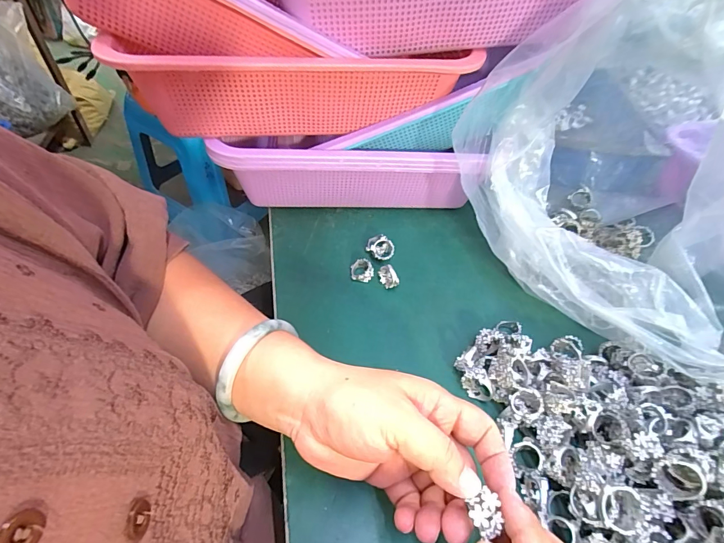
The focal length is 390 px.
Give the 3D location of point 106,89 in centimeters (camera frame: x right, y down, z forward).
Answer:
(-121.1, -86.5, 184.5)

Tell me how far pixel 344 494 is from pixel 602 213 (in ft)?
1.333

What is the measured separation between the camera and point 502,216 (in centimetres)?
34.8

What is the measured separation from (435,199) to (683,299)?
0.236 m

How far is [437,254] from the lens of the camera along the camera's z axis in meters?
0.412

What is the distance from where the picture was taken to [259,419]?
235mm

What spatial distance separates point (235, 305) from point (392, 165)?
192 millimetres

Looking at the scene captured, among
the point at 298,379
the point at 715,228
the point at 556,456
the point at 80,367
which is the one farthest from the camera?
the point at 715,228

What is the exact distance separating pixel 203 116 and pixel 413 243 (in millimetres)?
231

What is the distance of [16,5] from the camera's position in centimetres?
119.6

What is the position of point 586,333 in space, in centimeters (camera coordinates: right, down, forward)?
(20.6, 5.6, 35.7)

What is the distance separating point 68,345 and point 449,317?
0.935 feet

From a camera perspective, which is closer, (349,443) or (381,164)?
(349,443)

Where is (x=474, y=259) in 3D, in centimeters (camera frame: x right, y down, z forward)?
(11.9, -1.3, 41.3)

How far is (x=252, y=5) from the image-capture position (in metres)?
0.256

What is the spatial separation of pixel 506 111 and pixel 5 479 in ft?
1.288

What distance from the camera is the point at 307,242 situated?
40.5cm

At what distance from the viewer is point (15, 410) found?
125mm

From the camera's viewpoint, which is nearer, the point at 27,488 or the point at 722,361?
the point at 27,488

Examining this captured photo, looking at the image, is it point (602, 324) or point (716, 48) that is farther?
point (602, 324)

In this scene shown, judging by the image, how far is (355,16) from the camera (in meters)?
0.270

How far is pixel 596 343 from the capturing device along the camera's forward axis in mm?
352

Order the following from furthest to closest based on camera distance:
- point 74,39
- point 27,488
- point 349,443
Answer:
point 74,39, point 349,443, point 27,488
